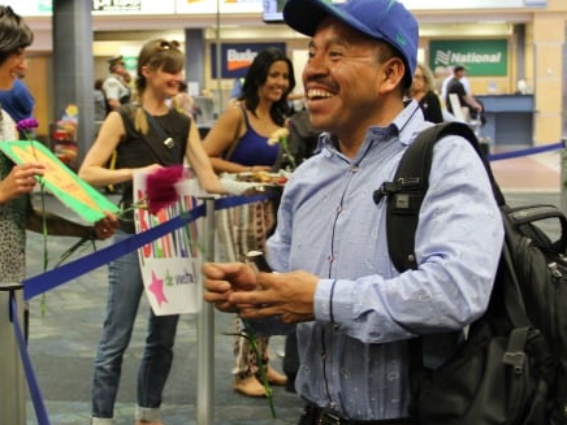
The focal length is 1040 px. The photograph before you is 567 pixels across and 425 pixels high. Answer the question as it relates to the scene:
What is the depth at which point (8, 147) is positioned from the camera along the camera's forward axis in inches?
113

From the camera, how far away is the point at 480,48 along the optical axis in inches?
1146

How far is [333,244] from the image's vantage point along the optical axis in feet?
6.78

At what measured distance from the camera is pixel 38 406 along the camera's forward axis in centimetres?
163

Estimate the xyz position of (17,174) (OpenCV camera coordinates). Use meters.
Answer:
(-0.71, -0.10, 2.76)

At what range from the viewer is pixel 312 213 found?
2.16 metres

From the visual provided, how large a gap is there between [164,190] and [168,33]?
2539 centimetres

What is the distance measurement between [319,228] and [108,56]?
97.8 feet

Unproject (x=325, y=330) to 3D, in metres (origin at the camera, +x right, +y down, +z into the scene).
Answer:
(0.08, 0.23, 2.07)

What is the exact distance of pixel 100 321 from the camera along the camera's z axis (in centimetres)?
721

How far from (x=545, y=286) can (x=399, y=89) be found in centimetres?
50

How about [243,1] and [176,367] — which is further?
[243,1]

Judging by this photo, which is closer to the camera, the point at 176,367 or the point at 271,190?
the point at 271,190

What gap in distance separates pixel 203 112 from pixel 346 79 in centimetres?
1954

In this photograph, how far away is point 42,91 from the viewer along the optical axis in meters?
28.1

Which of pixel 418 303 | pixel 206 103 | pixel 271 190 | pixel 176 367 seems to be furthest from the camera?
pixel 206 103

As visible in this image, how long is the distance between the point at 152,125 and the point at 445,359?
2.78 metres

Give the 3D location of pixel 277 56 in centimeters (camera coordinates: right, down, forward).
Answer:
(-3, -82, 546)

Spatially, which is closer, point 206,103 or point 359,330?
point 359,330

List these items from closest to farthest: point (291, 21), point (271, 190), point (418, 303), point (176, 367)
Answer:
point (418, 303)
point (291, 21)
point (271, 190)
point (176, 367)

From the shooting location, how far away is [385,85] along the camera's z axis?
6.84 ft

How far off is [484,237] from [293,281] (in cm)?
35

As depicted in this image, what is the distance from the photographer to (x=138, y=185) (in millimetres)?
3872
